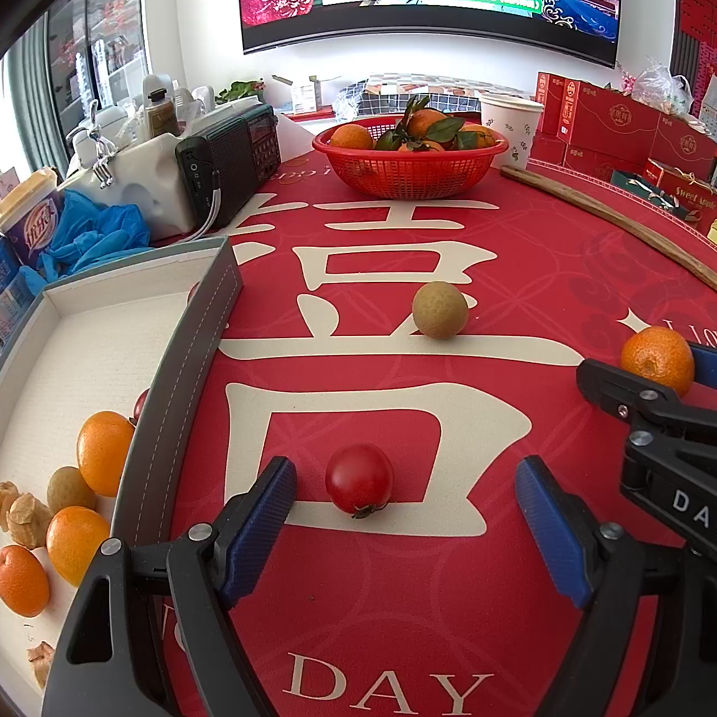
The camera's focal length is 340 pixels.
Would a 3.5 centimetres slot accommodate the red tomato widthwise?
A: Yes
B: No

A

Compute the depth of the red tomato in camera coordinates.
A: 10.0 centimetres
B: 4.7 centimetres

A

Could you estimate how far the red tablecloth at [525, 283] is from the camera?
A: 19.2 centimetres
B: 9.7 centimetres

A

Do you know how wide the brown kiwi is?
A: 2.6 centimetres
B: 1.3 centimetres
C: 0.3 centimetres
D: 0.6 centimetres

A

